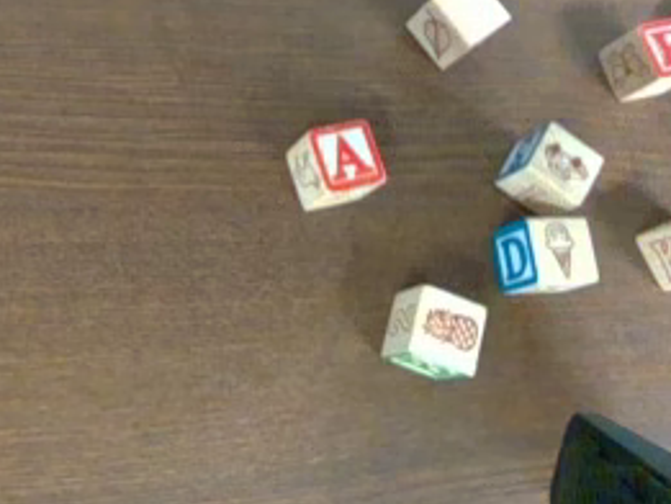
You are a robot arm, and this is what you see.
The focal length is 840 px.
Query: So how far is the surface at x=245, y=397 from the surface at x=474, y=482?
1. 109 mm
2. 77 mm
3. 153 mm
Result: 1
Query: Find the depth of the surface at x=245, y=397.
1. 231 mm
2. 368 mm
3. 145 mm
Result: 2
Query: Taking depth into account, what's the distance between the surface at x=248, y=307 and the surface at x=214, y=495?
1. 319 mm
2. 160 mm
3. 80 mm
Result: 3
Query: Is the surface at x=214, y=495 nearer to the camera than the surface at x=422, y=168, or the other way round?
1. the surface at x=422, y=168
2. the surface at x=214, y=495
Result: 2
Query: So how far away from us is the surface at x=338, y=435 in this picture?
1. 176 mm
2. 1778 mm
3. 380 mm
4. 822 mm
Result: 3
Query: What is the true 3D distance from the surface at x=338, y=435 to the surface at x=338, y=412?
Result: 10 mm
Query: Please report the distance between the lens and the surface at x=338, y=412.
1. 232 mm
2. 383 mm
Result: 2
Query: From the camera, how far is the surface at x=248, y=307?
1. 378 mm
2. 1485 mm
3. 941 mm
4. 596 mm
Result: 1
